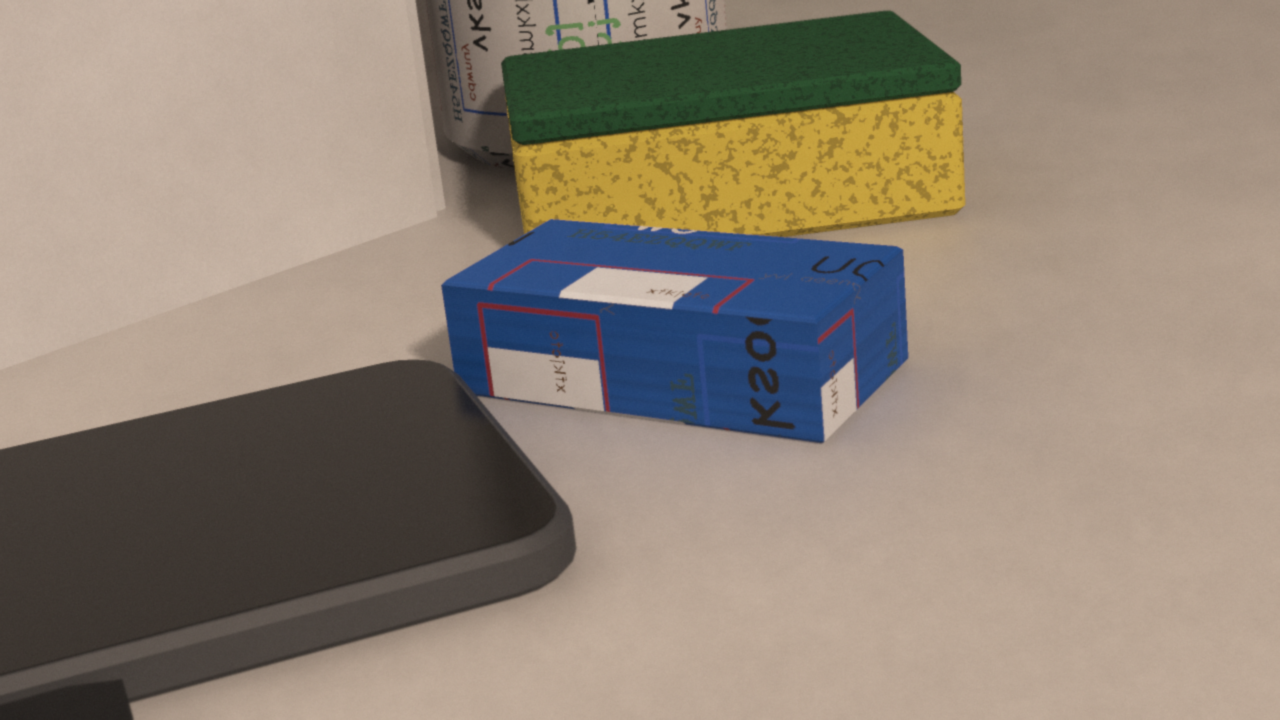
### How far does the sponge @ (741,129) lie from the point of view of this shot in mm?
355

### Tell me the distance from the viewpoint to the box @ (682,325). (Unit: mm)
276

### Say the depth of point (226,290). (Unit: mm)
370

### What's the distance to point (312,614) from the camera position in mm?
226

